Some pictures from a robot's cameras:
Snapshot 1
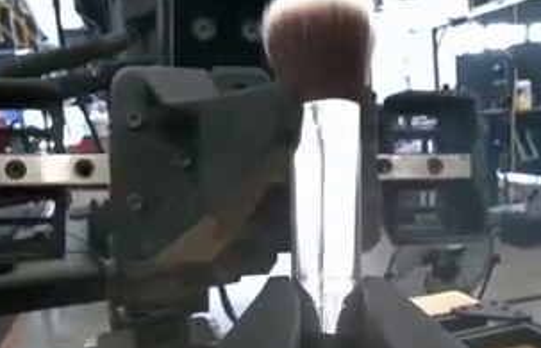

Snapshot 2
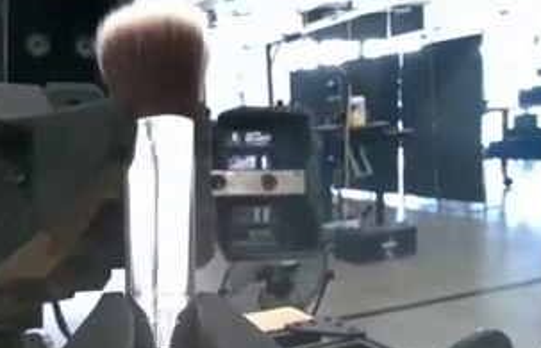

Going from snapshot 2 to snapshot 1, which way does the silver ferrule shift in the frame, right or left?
right

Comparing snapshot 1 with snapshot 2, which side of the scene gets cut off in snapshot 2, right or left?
left

